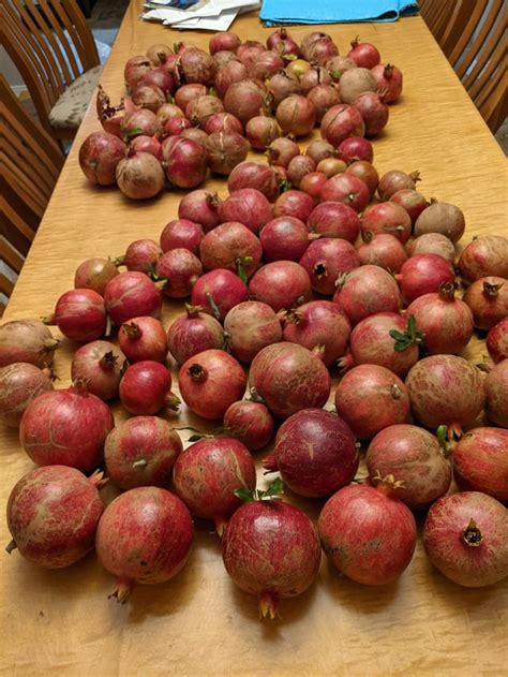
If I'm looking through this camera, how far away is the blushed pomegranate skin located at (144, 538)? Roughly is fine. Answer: 811 mm
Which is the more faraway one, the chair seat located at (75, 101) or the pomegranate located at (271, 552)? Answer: the chair seat
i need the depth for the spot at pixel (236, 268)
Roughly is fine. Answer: 1149 mm
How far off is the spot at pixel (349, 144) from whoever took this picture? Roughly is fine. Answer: 1387 mm
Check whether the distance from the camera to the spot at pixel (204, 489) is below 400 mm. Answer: nope
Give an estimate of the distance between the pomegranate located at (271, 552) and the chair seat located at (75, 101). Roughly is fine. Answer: 1701 mm
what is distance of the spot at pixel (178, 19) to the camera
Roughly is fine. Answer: 2080 mm
